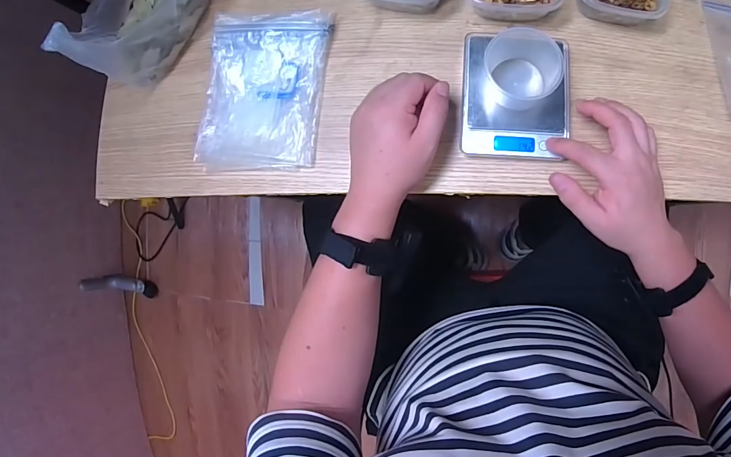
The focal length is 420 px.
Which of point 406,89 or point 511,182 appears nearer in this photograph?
point 406,89

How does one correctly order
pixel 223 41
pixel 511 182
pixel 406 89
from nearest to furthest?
1. pixel 406 89
2. pixel 511 182
3. pixel 223 41

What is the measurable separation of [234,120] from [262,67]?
0.069 m

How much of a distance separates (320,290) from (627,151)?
0.308 meters

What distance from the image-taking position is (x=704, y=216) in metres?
0.916

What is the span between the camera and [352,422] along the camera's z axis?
38.0cm

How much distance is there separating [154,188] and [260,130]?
18.7cm

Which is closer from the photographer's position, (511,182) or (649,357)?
(511,182)

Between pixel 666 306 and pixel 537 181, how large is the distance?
18.8 centimetres

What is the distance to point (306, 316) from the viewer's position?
383 mm

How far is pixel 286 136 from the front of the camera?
0.441 meters

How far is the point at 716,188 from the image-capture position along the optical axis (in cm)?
33.2

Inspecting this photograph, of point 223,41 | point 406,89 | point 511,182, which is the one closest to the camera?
point 406,89

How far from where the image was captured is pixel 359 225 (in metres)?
0.380

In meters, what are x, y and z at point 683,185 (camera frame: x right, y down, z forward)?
(0.334, -0.048, 0.346)

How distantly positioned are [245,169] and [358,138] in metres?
0.155

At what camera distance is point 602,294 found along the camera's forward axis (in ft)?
1.649

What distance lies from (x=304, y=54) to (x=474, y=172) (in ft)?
0.754

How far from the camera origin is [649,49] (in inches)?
13.81

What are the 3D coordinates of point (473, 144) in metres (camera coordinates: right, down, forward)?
(0.105, -0.084, 0.397)

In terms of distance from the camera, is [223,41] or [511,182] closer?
[511,182]

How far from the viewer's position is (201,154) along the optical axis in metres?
0.477

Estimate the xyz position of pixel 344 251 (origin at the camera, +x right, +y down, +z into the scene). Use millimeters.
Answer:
(-19, 21, 374)
